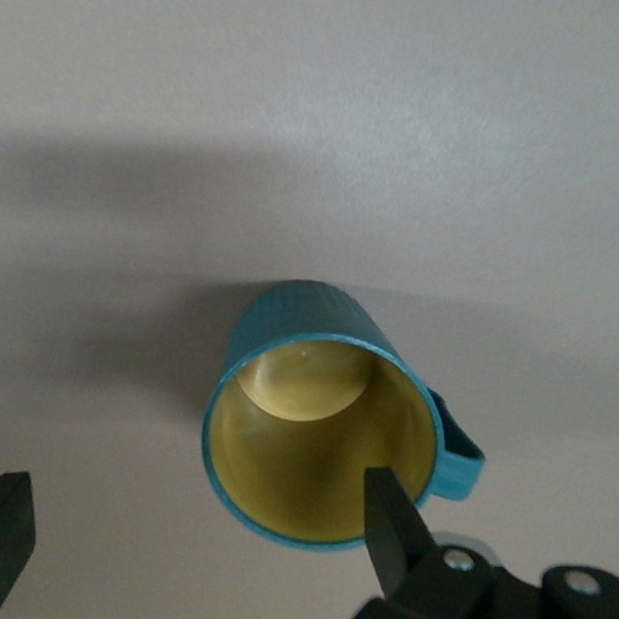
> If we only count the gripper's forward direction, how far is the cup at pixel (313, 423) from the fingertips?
About 11.5 cm.
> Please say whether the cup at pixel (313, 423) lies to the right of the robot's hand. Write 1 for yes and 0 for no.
1
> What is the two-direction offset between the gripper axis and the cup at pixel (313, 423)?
Right 5.0 cm / down 3.0 cm.
